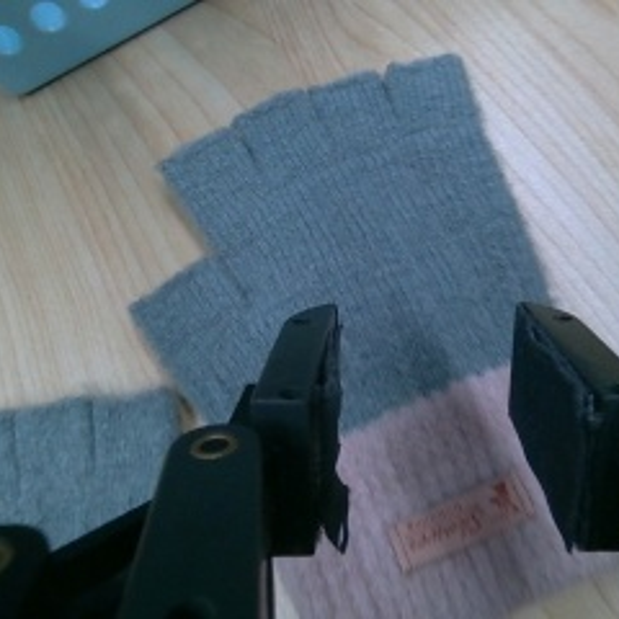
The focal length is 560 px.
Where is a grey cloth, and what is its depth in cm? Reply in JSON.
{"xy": [344, 192], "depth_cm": 15.7}
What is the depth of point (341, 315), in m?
0.143
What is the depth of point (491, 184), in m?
0.156
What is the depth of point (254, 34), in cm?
18.8
